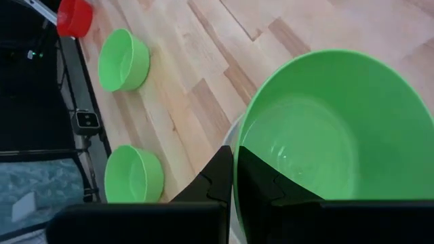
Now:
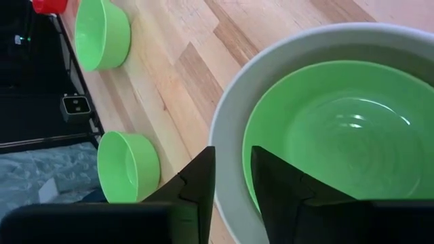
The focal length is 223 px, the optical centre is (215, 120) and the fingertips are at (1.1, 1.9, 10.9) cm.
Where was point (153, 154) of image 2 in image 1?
[159, 169]
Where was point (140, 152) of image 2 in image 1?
[149, 165]
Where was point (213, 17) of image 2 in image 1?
[224, 61]
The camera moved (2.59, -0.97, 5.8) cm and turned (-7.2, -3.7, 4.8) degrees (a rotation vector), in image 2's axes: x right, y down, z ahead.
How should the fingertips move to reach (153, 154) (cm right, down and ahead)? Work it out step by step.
In image 1: (159, 169)
Lens distortion: small
With the camera's turn undone = (159, 169) rotated by (7.2, 3.7, -4.8) degrees = (178, 144)
Parallax in x = 178 - 153 = 25 px
Pixels from centre = 178 - 215 = -37 px
Depth = (focal length * move right - pixels from centre * move ahead) / parallax = (223 * 2.59 - (-37) * 5.8) / 25 = (577.57 - (-214.6)) / 25 = 792.17 / 25 = 31.7 cm
Right of the camera = (x - centre x) * depth / focal length = (153 - 215) * 31.7 / 223 = -8.8 cm
Down from the camera = (y - centre y) * depth / focal length = (154 - 120) * 31.7 / 223 = 4.8 cm
Offset = (right, down, depth) - fingertips = (-8.8, 4.8, 31.7) - (1.1, 1.9, 10.9) = (-9.9, 2.9, 20.8) cm
Between the fingers? no
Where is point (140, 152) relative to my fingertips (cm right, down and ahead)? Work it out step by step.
In image 1: (149, 165)
Lens distortion: small
With the camera's turn undone = (149, 165) rotated by (7.2, 3.7, -4.8) degrees = (168, 141)
Parallax in x = 168 - 140 = 28 px
Pixels from centre = 168 - 215 = -47 px
Depth = (focal length * move right - pixels from centre * move ahead) / parallax = (223 * 2.59 - (-47) * 5.8) / 28 = (577.57 - (-272.6)) / 28 = 850.17 / 28 = 30.4 cm
Right of the camera ≈ -10.4 cm
Down from the camera ≈ 4.4 cm
Offset = (right, down, depth) - fingertips = (-10.4, 4.4, 30.4) - (1.1, 1.9, 10.9) = (-11.5, 2.5, 19.5) cm
Between the fingers? no
